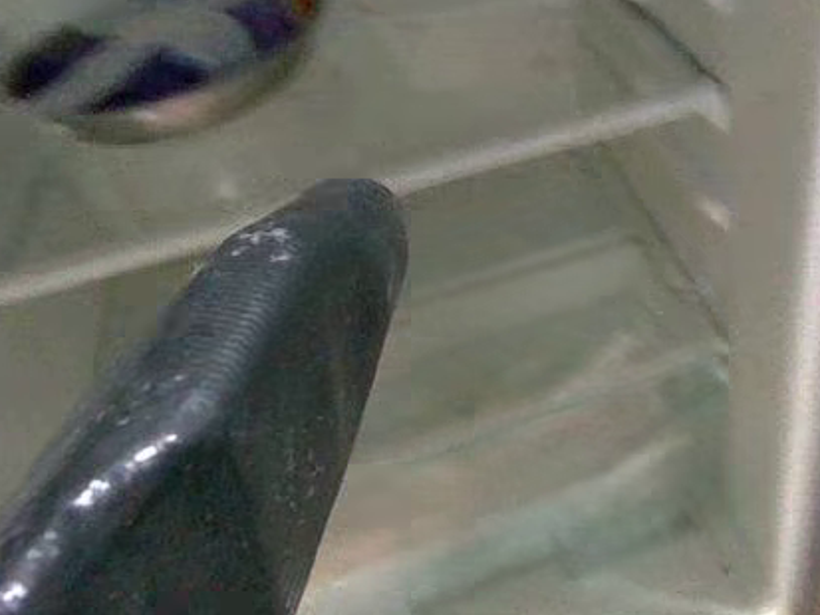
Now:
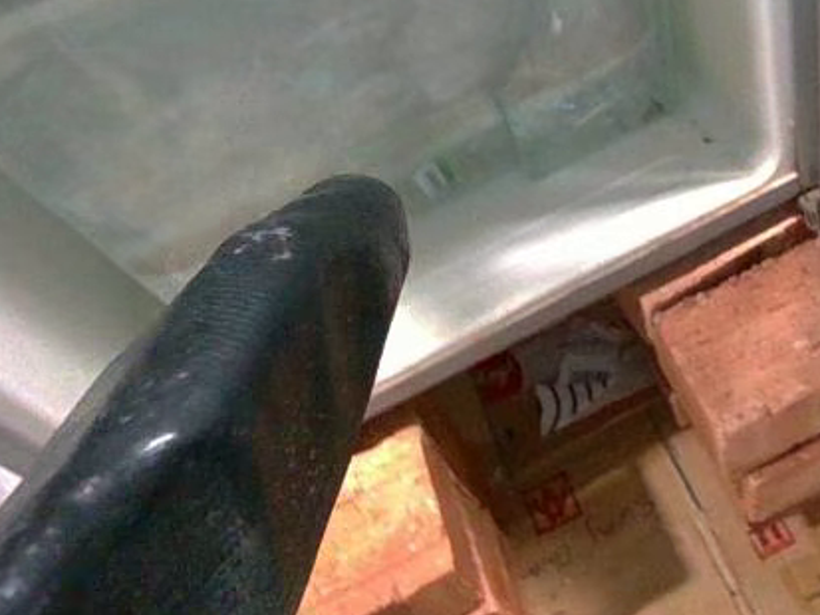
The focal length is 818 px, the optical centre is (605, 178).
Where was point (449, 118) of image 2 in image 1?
[514, 541]
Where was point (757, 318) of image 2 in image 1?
out of view
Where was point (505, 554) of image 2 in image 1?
out of view
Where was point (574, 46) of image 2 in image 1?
[626, 489]
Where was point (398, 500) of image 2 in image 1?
out of view
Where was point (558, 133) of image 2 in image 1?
[601, 543]
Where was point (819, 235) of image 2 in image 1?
out of view
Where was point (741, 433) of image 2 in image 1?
out of view
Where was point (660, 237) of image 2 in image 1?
out of view
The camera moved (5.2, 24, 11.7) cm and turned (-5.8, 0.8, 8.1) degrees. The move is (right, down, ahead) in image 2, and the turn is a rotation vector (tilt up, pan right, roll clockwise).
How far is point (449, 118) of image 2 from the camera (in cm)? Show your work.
Same point in image 1: (514, 541)
Lens distortion: small
With the camera's turn undone = (514, 541) rotated by (5.8, -0.8, -8.1) degrees = (551, 456)
Disparity in y = 456 − 118 = 338 px
Pixels from centre = 456 − 178 = 278 px
Depth = (focal length × move down − pixels from centre × move ahead) ÷ disparity = (818 × 24 − 278 × 11.7) ÷ 338 = (19632 − 3252.6) ÷ 338 = 16379.4 ÷ 338 = 48.5 cm
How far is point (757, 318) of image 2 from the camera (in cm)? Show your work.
Same point in image 1: out of view, so can't triangulate
Estimated depth ≈ 48.5 cm
